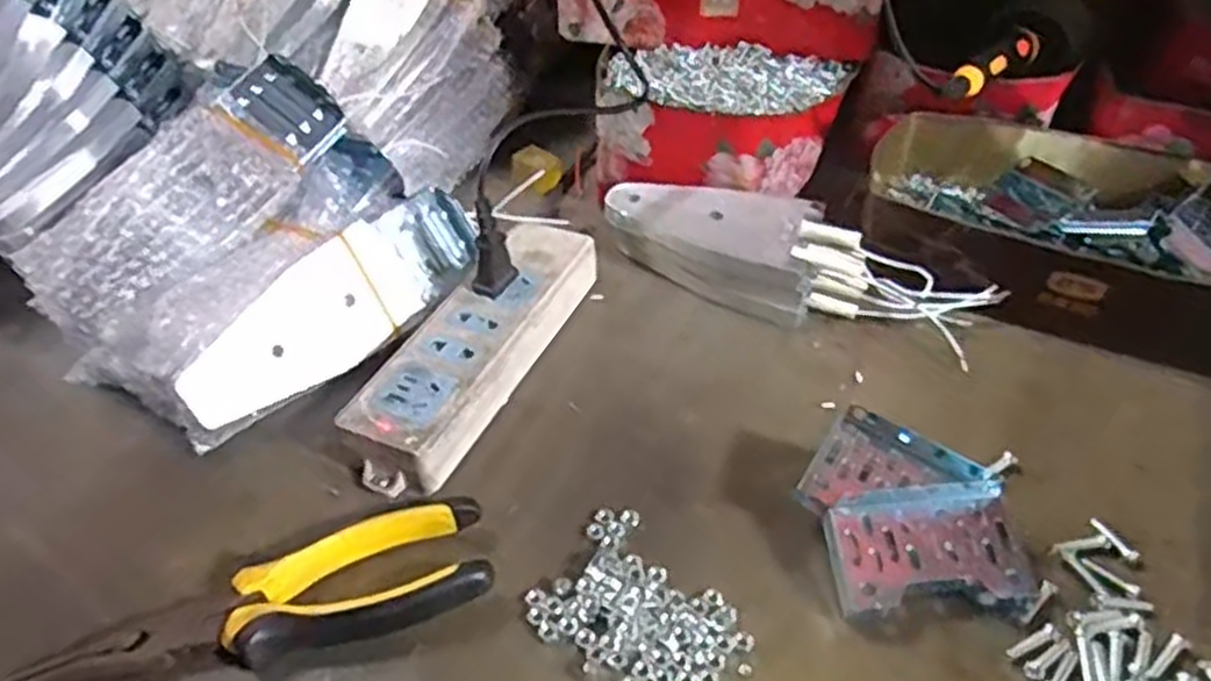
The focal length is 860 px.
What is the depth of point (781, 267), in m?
0.48
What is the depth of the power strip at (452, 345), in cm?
46.0
